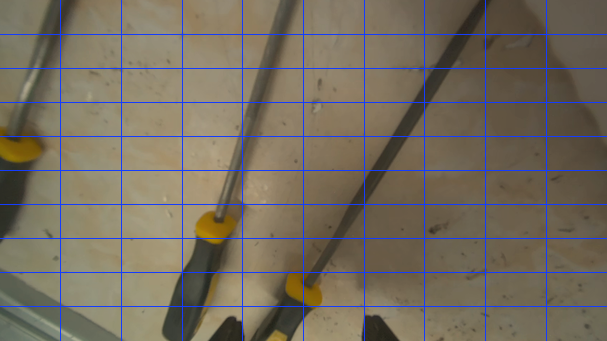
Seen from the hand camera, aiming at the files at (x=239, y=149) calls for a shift up.
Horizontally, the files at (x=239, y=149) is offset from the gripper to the left.
